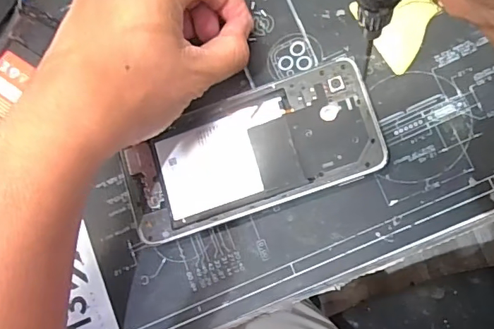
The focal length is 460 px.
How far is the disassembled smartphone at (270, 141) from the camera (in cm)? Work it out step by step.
Opposite edges: (129, 195), (373, 108)
Physical size across the view ≈ 16.4 cm
Apparent size = √((373 - 129)² + (195 - 108)²) = 259 px
Depth = focal length · physical size / apparent size = 460 · 16.4 / 259 = 29.1 cm
